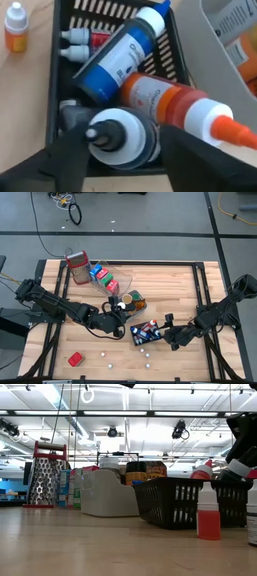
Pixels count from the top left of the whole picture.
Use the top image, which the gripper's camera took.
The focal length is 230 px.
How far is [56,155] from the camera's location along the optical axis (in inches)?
2.70

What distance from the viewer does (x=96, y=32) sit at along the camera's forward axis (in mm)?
209

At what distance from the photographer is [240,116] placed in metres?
0.228

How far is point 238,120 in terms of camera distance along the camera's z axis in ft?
0.755

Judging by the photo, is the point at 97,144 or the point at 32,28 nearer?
the point at 97,144

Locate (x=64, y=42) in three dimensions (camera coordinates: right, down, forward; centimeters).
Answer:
(-6.1, -5.1, 20.8)

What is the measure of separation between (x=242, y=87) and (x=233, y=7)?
111 mm

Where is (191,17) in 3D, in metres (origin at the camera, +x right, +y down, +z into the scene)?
(0.067, -0.086, 0.250)

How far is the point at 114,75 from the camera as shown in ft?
0.577

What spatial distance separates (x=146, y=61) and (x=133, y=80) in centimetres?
5.2

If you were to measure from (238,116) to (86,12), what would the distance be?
0.580 ft

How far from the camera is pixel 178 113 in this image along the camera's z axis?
145mm

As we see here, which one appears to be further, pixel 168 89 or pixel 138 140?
pixel 168 89

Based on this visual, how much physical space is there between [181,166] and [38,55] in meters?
0.169

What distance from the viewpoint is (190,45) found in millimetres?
261

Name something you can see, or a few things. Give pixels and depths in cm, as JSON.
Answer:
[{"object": "black nozzle", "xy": [121, 138], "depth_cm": 9.8}]

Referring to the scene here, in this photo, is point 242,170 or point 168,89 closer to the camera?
point 242,170

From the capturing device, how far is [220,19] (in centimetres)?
28.8
